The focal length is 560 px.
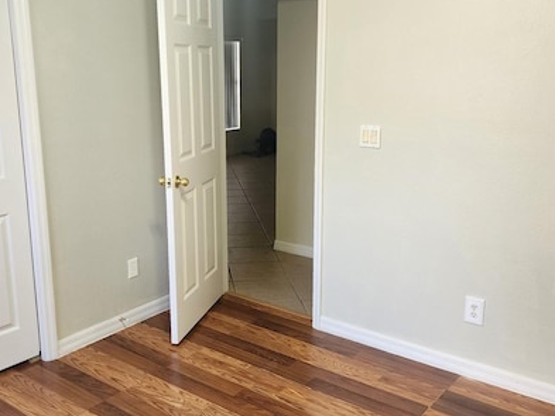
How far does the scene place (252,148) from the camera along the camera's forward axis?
9663 millimetres

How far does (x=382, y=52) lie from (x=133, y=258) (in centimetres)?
175

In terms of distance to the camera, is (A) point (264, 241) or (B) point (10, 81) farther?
(A) point (264, 241)

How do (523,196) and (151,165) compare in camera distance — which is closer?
(523,196)

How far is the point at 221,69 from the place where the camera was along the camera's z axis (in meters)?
3.34

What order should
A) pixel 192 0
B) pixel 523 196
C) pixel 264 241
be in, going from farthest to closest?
pixel 264 241 > pixel 192 0 > pixel 523 196

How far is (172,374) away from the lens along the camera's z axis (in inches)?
105

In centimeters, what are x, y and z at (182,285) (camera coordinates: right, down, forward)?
(-51, 42, 296)

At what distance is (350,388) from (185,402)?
76 cm

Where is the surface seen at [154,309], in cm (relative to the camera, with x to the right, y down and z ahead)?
(-75, 62, 336)

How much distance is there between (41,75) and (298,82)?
6.79 feet

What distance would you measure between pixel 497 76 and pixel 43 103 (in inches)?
80.3

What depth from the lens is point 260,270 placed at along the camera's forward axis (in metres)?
4.13

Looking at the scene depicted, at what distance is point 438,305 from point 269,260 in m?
1.80

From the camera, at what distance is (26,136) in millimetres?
2512

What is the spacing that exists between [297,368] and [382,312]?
1.79 feet

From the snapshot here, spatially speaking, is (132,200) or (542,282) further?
(132,200)

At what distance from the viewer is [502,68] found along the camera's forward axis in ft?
7.80

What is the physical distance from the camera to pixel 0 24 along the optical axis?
93.3 inches

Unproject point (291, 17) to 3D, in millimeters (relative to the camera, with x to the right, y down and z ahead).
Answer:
(100, -1400, 4088)

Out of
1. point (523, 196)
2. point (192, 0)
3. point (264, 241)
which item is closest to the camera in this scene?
point (523, 196)

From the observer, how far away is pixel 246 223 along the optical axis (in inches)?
212

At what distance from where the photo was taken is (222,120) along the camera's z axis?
340 cm
